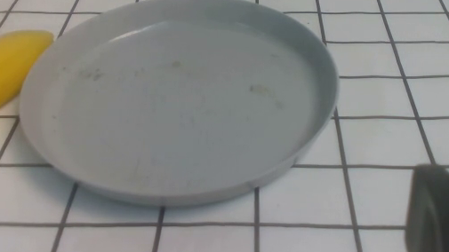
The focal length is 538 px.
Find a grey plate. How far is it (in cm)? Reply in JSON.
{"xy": [179, 108], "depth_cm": 34.7}
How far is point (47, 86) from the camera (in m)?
0.35
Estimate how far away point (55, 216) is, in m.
0.29
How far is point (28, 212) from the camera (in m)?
0.29
